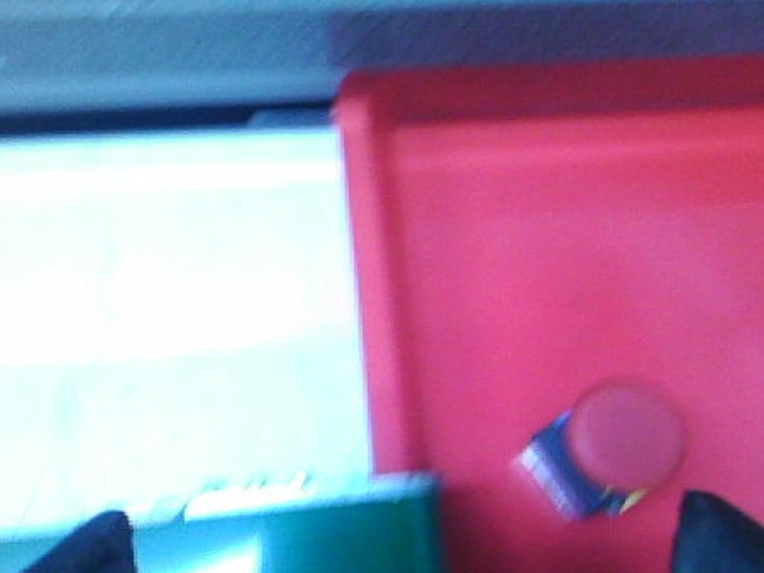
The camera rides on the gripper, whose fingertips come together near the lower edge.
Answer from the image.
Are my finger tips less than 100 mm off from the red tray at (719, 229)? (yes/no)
No
